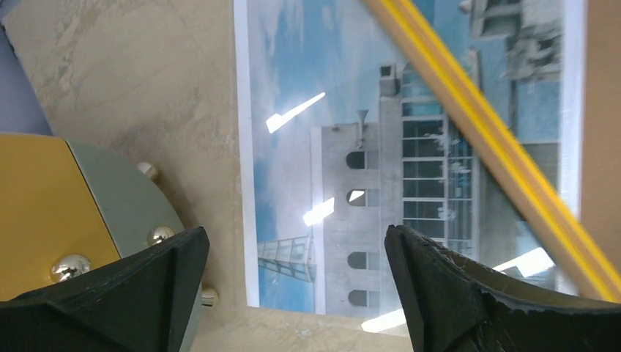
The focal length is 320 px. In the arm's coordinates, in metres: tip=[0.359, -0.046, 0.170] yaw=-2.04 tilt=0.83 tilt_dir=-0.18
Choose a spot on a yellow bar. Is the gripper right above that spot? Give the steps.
Yellow bar: at (567, 242)
Going straight down, the gripper lands at: (354, 198)
Gap right in the image ≈ 0.174 m
Gap up in the image ≈ -0.029 m
Image right, in the arm's axes = (cos(yaw), sin(yaw)) = (cos(-2.04), sin(-2.04)) = (-0.452, -0.892)
Image up, in the arm's axes = (-sin(yaw), cos(yaw)) = (0.892, -0.452)
Move = gap right · image right + gap up · image up = 0.174 · (-0.452, -0.892) + (-0.029) · (0.892, -0.452) = (-0.105, -0.142) m
New position = tip + move = (0.359, -0.046) + (-0.105, -0.142) = (0.254, -0.188) m
Distance to move = √((-0.105)² + (-0.142)²) = 0.177 m
Lined up (within 0.02 m)? 0.177 ≥ 0.02, so no
